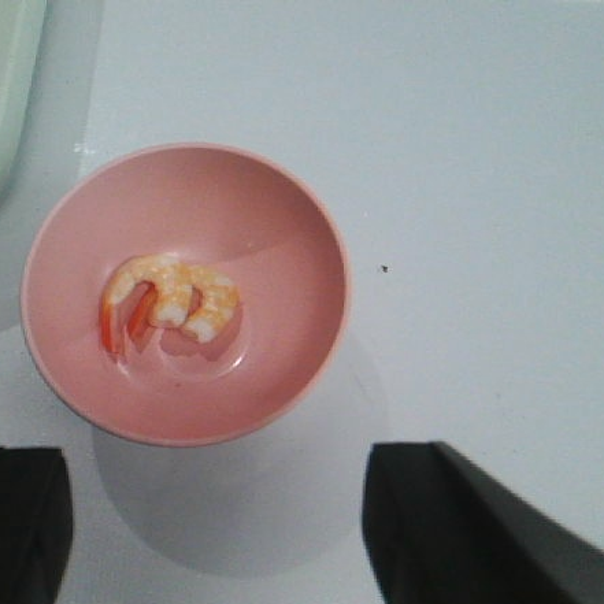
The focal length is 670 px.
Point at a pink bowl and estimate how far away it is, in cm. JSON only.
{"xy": [217, 206], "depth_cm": 31.8}
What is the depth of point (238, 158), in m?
0.297
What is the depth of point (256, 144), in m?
0.368
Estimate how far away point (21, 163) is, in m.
0.372
